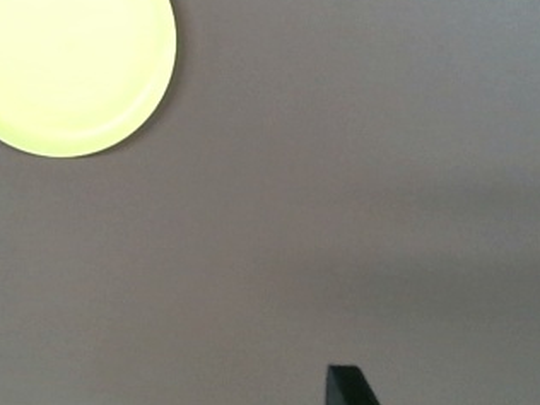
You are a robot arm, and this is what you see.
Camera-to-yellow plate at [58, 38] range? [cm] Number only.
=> 50.0
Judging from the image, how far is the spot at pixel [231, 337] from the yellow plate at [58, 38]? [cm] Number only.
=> 29.3
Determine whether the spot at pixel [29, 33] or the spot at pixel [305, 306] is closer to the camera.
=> spot at pixel [29, 33]
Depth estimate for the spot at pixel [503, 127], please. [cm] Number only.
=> 56.6
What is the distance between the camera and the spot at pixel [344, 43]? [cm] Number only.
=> 53.3
